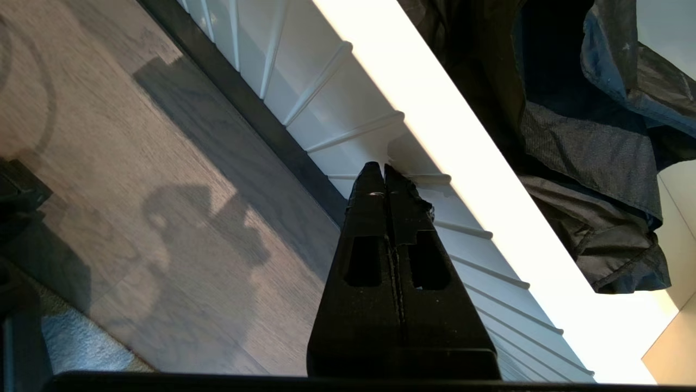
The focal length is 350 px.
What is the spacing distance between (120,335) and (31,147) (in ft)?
0.809

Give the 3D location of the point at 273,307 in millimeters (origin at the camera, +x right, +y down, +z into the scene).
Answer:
(-107, 154, 488)

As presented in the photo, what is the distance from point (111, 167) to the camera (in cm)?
42.5

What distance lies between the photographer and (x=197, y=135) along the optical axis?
0.449 metres

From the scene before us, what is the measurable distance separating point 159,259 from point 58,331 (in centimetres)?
13.6

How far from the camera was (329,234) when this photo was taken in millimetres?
505

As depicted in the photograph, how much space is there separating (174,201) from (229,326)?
183 millimetres

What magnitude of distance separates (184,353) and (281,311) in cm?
13.5

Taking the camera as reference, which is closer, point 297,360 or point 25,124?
point 25,124

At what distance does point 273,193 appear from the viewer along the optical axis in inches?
18.90

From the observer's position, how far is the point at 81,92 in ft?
1.355

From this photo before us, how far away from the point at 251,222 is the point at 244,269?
64 mm

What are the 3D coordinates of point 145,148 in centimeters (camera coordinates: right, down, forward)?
(-25.4, -6.0, 43.4)

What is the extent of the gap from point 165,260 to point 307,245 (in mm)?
183

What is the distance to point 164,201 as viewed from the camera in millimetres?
443

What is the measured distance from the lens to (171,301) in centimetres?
45.1

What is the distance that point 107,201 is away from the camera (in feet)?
1.393

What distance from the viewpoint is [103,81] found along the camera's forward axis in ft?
1.372

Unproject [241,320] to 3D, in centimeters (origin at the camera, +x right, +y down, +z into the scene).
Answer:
(-14.9, 16.8, 47.7)
